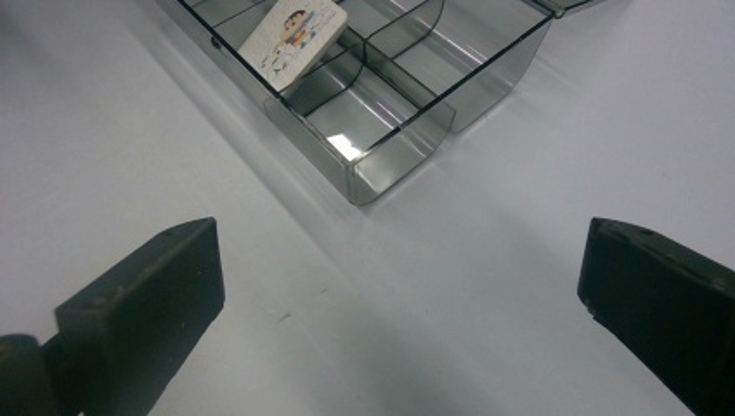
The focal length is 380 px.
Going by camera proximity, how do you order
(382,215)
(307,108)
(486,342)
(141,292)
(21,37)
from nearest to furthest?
(141,292) → (486,342) → (382,215) → (307,108) → (21,37)

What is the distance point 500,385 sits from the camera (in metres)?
0.143

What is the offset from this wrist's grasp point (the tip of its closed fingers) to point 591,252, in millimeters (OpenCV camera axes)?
(43, 4, -26)

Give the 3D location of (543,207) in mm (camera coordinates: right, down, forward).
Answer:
(82, 0, 175)

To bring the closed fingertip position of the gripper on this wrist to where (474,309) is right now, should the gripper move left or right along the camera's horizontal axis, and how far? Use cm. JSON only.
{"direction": "right", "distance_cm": 3.6}

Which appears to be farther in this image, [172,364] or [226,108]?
[226,108]

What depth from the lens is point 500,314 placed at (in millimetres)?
154

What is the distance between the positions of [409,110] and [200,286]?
0.483ft

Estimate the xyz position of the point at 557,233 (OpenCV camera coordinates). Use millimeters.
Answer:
(86, 12, 169)

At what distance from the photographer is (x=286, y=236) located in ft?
0.558

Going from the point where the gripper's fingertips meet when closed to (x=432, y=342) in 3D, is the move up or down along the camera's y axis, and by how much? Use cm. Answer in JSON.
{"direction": "down", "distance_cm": 4.7}

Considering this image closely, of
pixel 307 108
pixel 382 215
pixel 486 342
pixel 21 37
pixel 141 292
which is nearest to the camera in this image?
pixel 141 292

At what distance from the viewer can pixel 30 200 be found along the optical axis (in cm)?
18.0

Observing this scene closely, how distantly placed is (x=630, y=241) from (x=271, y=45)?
0.177 meters

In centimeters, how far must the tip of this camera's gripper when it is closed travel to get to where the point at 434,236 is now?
6.1

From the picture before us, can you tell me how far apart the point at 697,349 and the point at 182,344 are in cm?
9.3

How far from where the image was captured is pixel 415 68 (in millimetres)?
212

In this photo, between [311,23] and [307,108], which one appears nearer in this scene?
[311,23]

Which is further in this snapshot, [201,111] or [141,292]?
[201,111]

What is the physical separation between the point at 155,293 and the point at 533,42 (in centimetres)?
17.8

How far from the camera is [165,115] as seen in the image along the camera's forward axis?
20.1cm

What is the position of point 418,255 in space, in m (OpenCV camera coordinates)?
(0.023, 0.021, 0.166)

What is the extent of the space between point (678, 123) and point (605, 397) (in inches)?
5.72

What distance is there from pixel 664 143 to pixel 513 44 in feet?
0.331

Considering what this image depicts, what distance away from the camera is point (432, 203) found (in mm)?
176

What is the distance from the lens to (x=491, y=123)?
0.196 metres

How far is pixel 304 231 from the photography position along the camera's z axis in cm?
17.1
